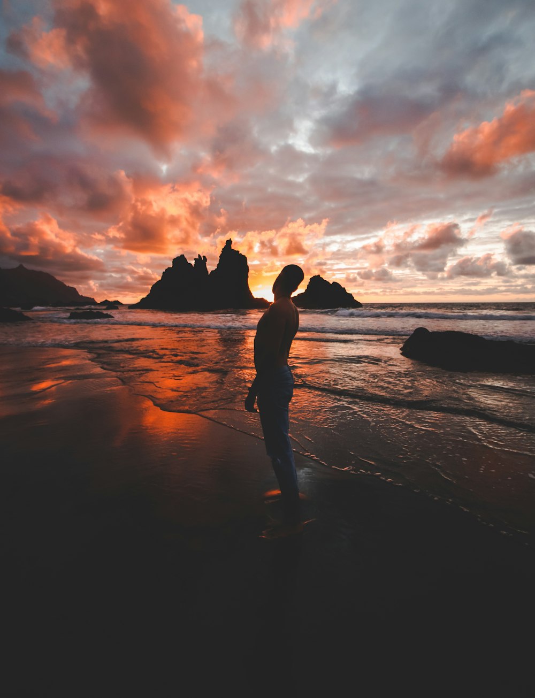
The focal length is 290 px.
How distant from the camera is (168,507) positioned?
9.18 ft

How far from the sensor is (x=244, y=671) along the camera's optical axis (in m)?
1.51

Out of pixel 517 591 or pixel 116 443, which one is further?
pixel 116 443

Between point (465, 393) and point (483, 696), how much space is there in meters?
6.22

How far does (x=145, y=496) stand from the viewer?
296 centimetres

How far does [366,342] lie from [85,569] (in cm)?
1587

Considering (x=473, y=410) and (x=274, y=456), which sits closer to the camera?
(x=274, y=456)

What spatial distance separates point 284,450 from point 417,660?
147 centimetres

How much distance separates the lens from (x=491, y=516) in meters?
2.69

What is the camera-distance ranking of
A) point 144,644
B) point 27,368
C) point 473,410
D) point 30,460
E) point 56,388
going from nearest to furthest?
point 144,644 < point 30,460 < point 473,410 < point 56,388 < point 27,368

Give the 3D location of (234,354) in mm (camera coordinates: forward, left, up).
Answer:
(12148, 1382, -243)

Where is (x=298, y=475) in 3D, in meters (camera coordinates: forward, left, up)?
(3.48, -0.36, -1.49)

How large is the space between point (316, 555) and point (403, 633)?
699mm

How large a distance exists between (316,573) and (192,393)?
492 cm

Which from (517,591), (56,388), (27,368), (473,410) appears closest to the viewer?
(517,591)

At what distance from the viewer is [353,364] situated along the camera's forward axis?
992 cm

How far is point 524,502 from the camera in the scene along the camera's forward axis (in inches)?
114

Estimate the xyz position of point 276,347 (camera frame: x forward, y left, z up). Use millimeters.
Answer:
(2596, -83, 14)

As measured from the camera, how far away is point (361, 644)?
166cm

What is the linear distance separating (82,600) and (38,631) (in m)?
0.23

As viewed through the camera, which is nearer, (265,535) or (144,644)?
(144,644)

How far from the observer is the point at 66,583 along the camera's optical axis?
78.4 inches

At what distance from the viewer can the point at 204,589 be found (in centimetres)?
197
